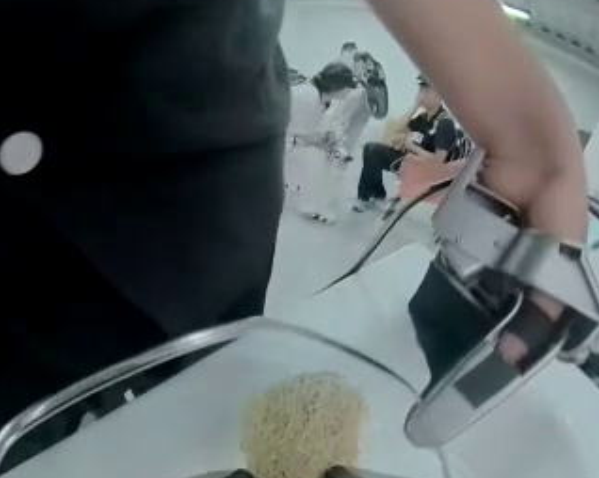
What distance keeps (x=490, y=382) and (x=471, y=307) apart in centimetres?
5.7

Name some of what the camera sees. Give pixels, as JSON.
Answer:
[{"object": "lid", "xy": [147, 435]}]

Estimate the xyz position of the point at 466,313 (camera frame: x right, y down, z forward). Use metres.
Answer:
(0.112, 0.044, 0.169)

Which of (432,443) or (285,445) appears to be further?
(432,443)

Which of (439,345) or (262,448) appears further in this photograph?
(439,345)

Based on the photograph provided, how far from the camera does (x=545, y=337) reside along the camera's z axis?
0.379 feet

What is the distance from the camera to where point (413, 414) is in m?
0.137

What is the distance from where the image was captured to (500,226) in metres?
0.146

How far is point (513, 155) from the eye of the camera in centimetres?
15.0

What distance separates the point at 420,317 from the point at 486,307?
0.051 metres

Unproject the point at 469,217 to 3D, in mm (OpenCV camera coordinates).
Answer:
(99, -17, 157)

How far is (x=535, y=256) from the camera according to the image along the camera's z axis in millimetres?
123

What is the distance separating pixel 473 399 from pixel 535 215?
4.42 inches

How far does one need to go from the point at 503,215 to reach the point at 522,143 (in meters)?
0.043

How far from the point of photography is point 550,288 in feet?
0.377

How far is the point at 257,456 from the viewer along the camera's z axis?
0.265 ft

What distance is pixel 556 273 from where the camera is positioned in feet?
0.377
